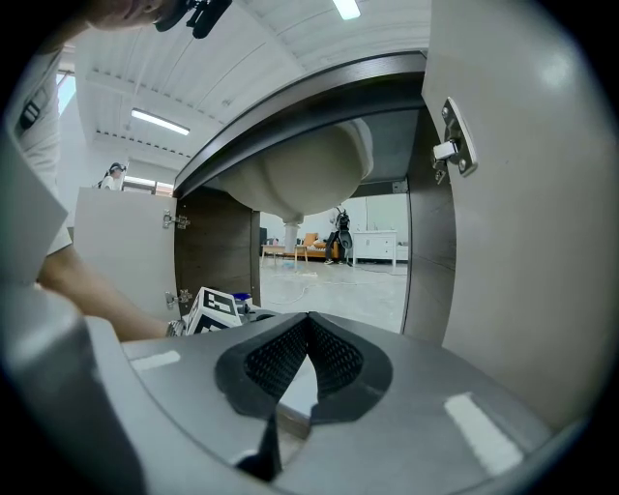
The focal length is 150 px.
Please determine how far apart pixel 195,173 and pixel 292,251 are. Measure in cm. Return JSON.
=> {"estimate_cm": 37.6}
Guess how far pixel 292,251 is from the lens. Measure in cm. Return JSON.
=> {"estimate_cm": 48.5}
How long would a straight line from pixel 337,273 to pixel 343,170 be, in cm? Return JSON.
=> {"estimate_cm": 228.6}
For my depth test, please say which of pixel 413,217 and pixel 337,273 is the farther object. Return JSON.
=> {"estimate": "pixel 337,273"}
